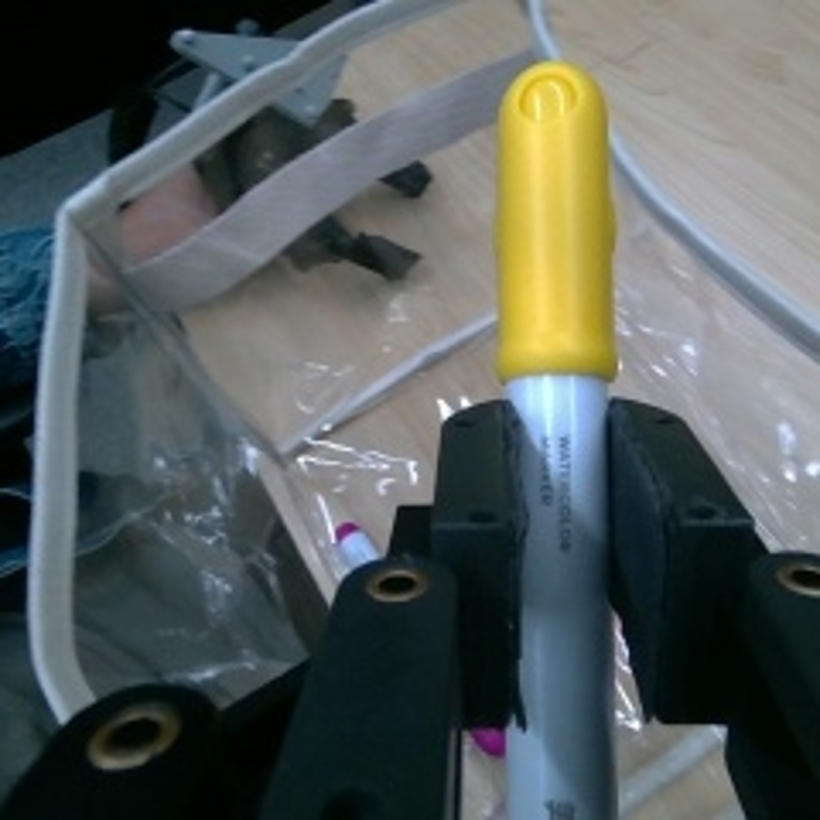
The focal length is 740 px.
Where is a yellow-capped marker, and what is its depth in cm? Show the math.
Pixel: (555, 220)
Opposite edges: (497, 222), (616, 222)
Apparent span = 616 − 497 = 119 px
Actual span ≈ 2.0 cm
Depth = focal length × actual span / apparent span = 740 × 2.0 / 119 = 12.4 cm
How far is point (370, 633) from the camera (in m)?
0.065
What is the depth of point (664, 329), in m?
0.412
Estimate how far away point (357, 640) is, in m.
0.065
